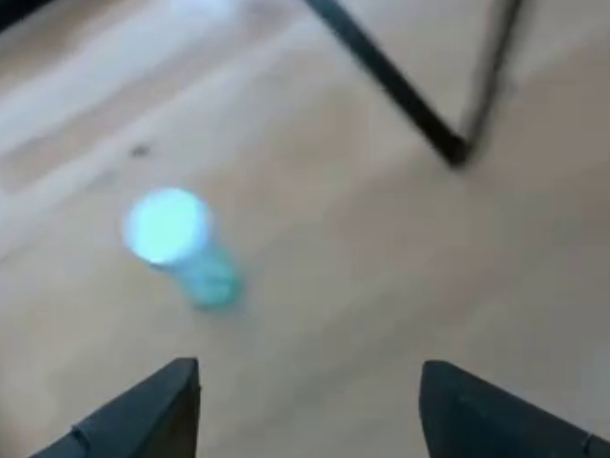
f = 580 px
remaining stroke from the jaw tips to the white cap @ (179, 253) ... 0.077m
